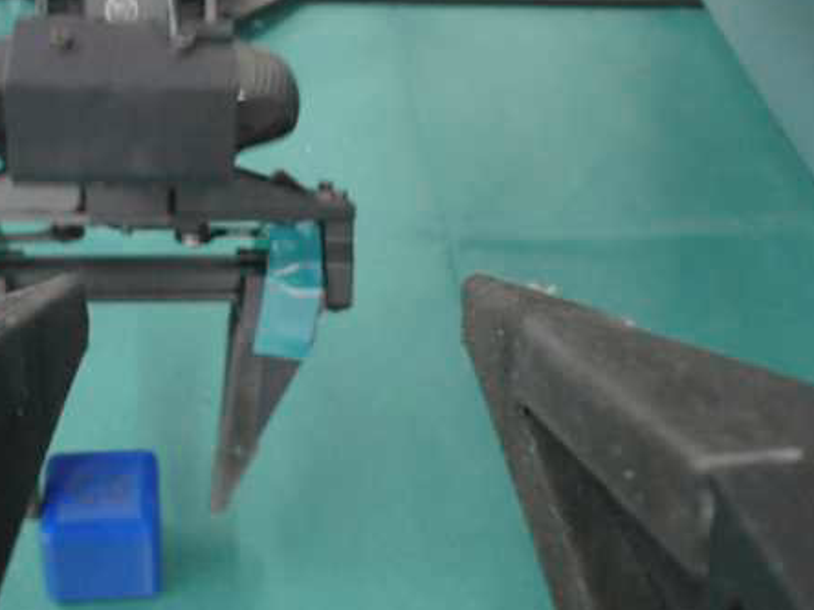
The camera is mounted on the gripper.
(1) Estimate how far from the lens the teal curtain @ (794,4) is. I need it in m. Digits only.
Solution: 0.630
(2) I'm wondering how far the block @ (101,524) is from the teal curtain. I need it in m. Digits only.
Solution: 0.471
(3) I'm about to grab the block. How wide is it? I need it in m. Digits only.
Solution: 0.037
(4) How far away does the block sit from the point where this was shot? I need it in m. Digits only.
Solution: 0.365
